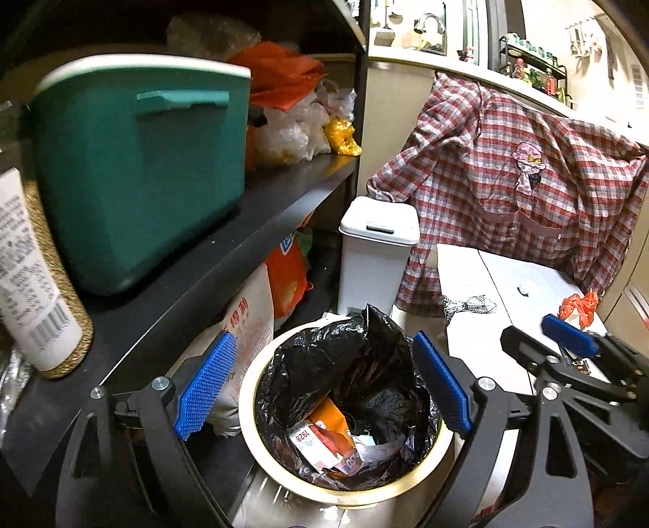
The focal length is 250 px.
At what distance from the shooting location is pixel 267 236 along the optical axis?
26.1cm

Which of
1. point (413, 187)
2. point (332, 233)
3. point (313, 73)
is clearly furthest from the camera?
point (332, 233)

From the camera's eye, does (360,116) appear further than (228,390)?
Yes

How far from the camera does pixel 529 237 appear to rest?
1.871ft

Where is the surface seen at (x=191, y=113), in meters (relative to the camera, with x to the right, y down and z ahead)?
(-0.102, -0.115, 0.144)

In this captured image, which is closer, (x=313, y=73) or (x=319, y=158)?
(x=313, y=73)

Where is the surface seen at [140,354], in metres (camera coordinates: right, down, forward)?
(-0.112, 0.055, 0.114)

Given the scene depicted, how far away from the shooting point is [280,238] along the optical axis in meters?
0.292

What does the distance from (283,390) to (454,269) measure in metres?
0.418

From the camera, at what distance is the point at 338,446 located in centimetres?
37.6

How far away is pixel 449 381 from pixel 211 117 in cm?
23.6

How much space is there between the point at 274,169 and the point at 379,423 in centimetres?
54.1

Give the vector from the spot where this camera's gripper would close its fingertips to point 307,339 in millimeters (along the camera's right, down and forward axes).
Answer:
(-25, 68, 203)

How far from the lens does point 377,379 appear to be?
14.72 inches

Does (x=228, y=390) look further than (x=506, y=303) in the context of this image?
No

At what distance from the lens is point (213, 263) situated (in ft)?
0.614

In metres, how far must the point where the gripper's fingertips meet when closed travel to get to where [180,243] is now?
0.146

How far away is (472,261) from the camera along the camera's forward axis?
1.724 feet

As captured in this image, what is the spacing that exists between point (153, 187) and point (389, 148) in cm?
68.9

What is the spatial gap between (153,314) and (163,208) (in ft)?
0.253

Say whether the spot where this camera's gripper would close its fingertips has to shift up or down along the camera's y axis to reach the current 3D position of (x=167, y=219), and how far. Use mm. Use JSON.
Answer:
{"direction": "up", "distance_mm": 69}

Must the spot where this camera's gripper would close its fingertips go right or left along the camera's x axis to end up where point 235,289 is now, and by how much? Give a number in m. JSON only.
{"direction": "left", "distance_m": 0.081}

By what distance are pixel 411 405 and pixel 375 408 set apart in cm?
11.7

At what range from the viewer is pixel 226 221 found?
252 mm

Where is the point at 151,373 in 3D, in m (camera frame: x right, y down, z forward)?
(-0.113, 0.071, 0.122)

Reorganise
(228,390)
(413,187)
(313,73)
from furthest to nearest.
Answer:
(413,187), (313,73), (228,390)

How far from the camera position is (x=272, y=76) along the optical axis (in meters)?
0.281
